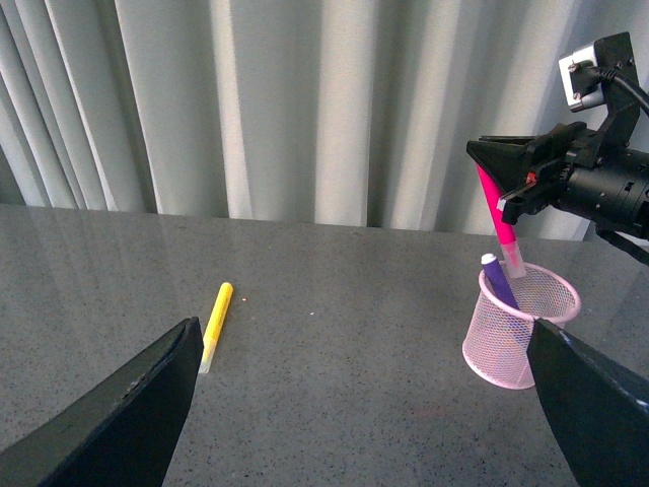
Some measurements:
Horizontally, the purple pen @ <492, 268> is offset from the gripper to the right.
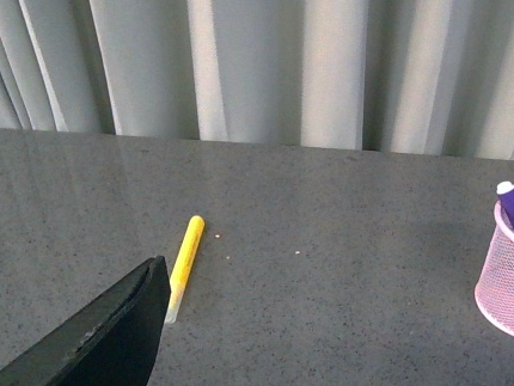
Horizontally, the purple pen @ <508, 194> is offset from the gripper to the right.
